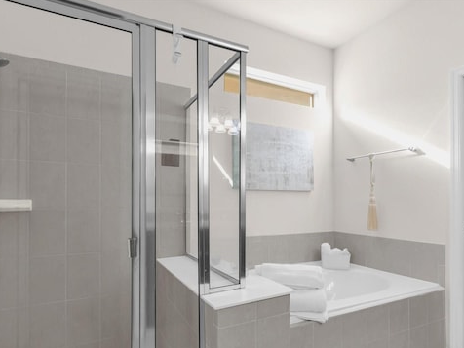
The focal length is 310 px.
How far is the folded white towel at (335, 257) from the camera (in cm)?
282.0
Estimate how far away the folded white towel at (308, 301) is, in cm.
167.4
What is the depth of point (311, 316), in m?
1.647
